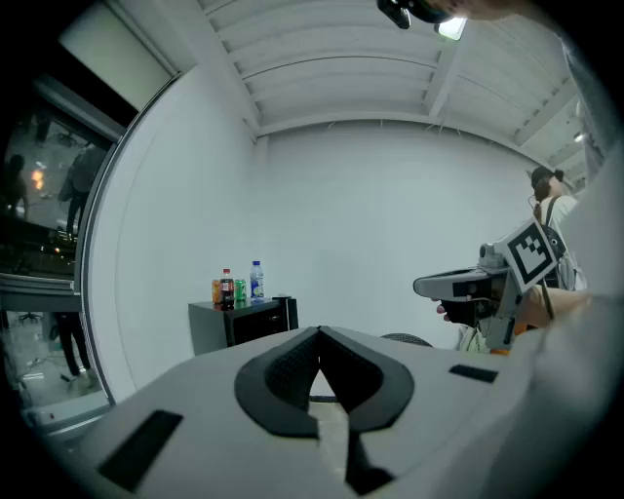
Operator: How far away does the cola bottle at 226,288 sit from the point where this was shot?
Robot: 55.4cm
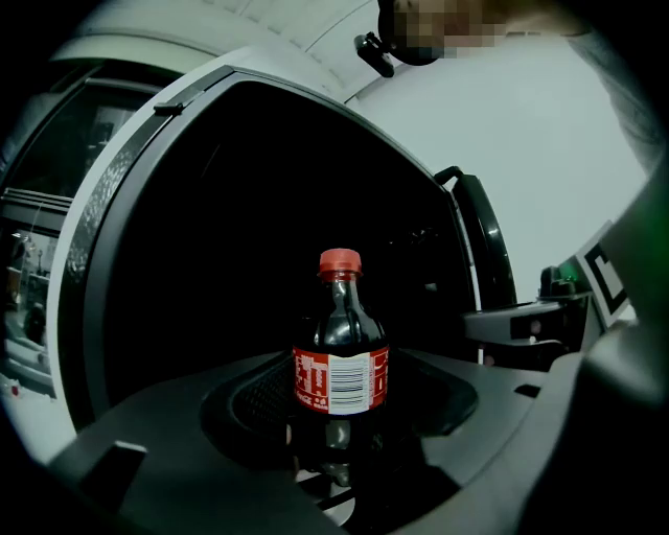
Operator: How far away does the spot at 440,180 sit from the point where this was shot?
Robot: 22.2cm
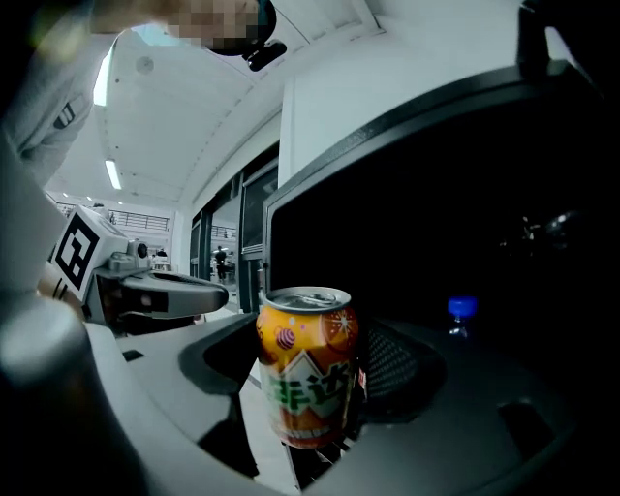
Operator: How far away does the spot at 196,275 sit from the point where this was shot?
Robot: 265.2cm
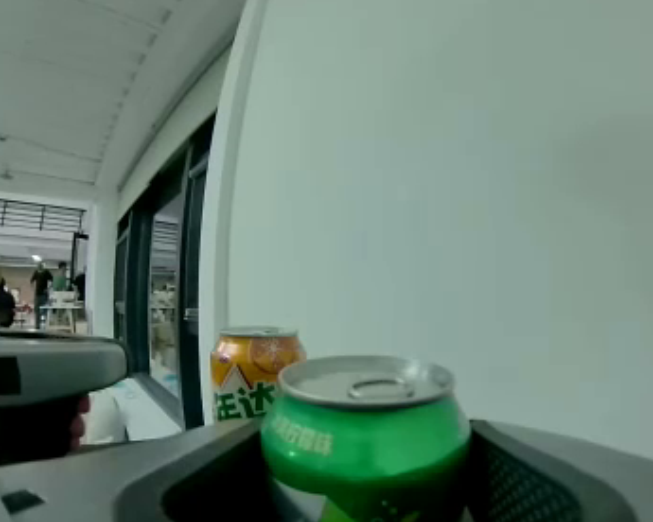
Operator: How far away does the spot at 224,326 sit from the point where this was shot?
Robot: 62.2cm
